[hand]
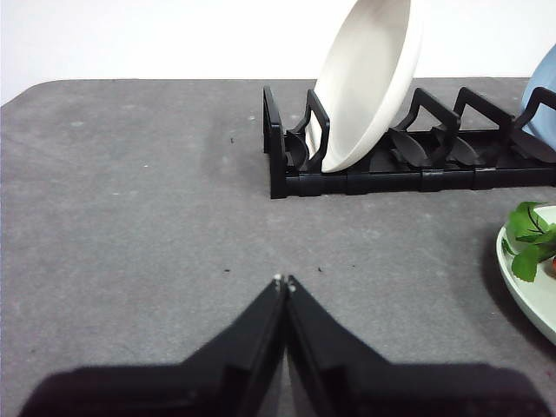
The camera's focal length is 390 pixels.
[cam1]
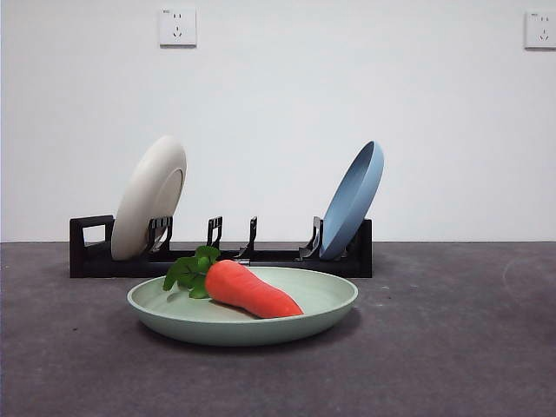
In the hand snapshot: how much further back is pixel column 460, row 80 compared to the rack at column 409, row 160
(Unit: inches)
13.1

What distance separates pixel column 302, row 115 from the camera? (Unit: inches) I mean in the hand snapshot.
23.2

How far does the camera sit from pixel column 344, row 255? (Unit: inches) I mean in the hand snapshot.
12.9

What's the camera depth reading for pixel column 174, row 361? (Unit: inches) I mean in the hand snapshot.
9.5

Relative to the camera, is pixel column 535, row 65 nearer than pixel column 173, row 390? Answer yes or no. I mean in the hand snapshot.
no

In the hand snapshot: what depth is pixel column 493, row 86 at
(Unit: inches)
29.0

